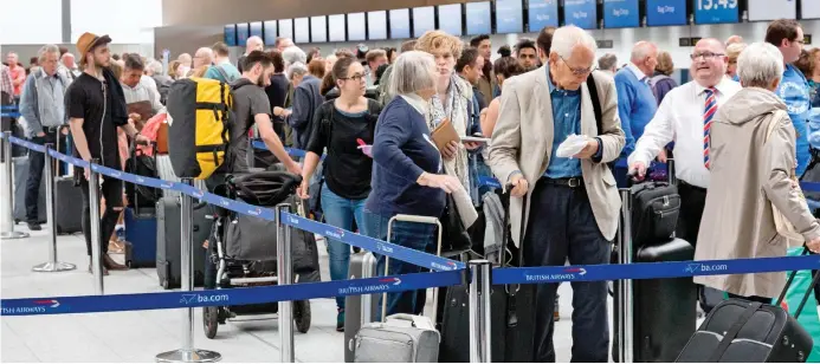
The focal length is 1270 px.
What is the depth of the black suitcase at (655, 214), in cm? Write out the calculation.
Edge pixels: (655, 181), (655, 244)
Actual size ≈ 28.6 cm
Size in the image = 244 − 181 = 63 px
Distance from the camera = focal length × actual size ÷ size in the image = 1270 × 28.6 ÷ 63 = 576.5 cm
